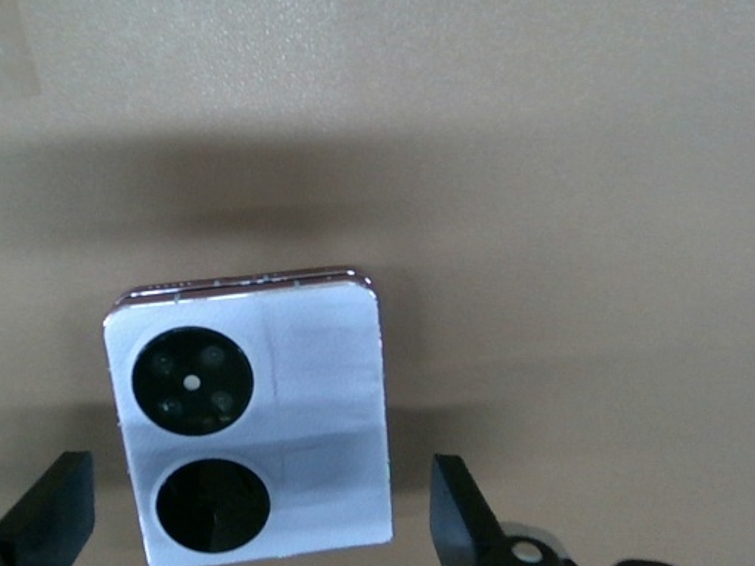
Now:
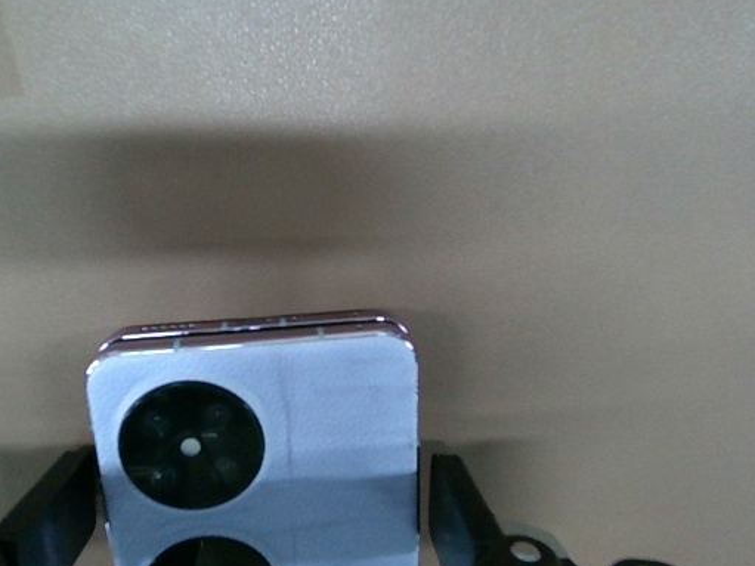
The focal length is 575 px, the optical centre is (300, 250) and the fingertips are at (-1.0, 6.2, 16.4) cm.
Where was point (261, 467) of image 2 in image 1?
[251, 398]
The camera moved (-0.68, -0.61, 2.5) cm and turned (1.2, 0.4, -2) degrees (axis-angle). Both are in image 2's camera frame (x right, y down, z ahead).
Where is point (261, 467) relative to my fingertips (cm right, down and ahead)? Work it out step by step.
Same point in image 1: (251, 398)
Lens distortion: small
Corrected for the turn = (251, 398) rotated by (-1.2, -0.4, 2) degrees = (241, 409)
Shift in y = 409 - 467 = -58 px
Pixels from centre = 409 - 250 = 159 px
Depth = (focal length * move down - pixels from centre * move ahead) / shift = (575 * (-0.61) - 159 * 2.5) / (-58) = (-350.75 - 397.5) / (-58) = -748.25 / (-58) = 12.9 cm
Right of the camera = (x - centre x) * depth / focal length = (261 - 300) * 12.9 / 575 = -0.9 cm
Down from the camera = (y - centre y) * depth / focal length = (467 - 250) * 12.9 / 575 = 4.9 cm
Offset = (right, down, depth) - fingertips = (-0.9, 4.9, 12.9) - (-1.0, 6.2, 16.4) = (0.1, -1.3, -3.5) cm
If I closed now, would that point be between the fingertips? maybe
